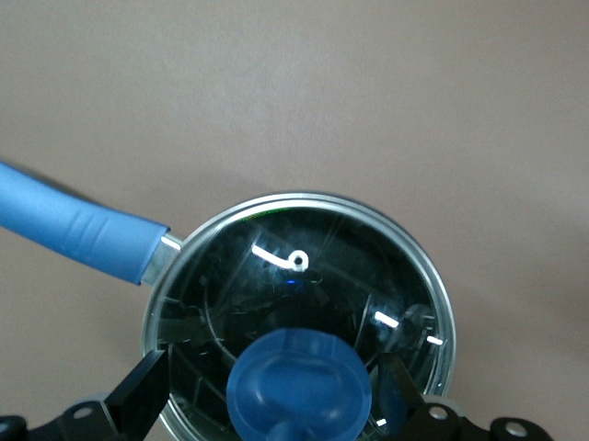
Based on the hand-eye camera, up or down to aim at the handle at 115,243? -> up
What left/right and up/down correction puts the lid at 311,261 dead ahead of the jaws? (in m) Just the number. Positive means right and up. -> (+0.018, +0.040)
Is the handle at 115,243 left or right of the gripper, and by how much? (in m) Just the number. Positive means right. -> -0.088
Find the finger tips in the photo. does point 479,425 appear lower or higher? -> lower
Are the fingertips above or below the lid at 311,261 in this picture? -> below
